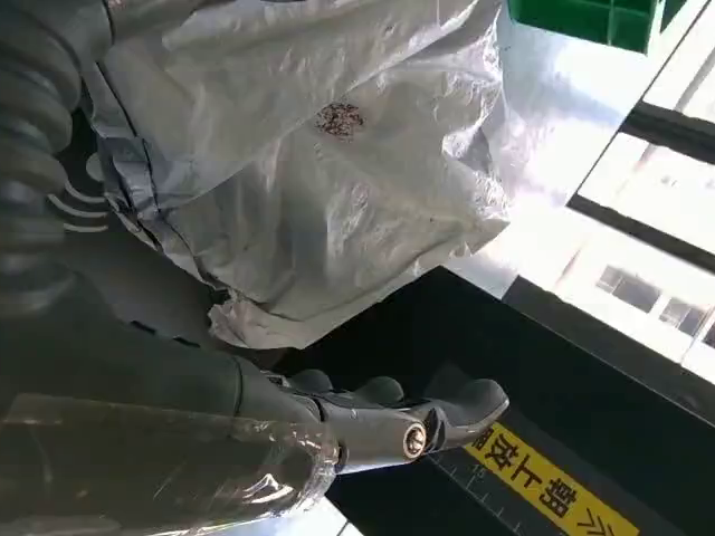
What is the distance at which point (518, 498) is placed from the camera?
0.20 meters

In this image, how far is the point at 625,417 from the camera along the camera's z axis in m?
0.20

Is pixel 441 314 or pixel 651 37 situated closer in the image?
pixel 441 314

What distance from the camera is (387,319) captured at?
0.26 m

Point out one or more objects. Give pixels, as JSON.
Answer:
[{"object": "crumpled parcel", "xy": [336, 169]}]

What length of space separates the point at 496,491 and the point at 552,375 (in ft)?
0.19

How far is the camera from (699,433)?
0.604 feet

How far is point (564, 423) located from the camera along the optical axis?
0.670 feet

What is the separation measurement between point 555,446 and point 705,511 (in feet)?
0.19

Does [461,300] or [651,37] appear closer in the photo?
[461,300]

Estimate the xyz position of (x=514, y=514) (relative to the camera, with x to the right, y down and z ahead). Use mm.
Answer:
(66, 103, 197)

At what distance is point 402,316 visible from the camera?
25.6 centimetres

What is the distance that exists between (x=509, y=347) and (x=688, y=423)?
3.08 inches

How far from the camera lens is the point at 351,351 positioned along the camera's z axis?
259 mm

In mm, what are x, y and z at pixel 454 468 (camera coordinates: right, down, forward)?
(43, 90, 213)

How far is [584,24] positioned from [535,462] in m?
0.34

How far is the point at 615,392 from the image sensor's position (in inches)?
7.96
